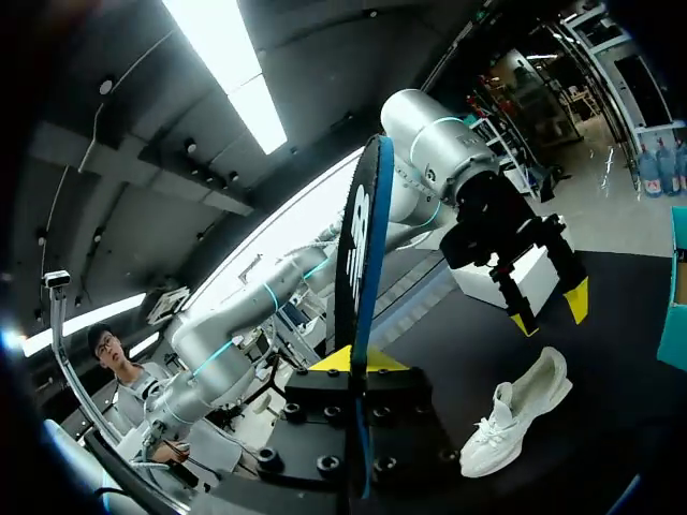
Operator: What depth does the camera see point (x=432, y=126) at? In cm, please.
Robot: Point (x=432, y=126) lies at roughly 22.9 centimeters from the camera.
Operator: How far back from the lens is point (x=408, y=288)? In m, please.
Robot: Along the camera's viewing axis, point (x=408, y=288) is 1.322 meters out.
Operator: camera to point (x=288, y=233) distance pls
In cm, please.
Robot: From where the picture was taken, point (x=288, y=233) is about 466.1 centimeters away.
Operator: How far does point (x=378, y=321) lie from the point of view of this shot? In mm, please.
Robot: The range from the camera to point (x=378, y=321) is 1214 millimeters.
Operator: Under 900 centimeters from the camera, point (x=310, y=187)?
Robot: yes
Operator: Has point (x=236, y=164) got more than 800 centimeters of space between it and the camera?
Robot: no
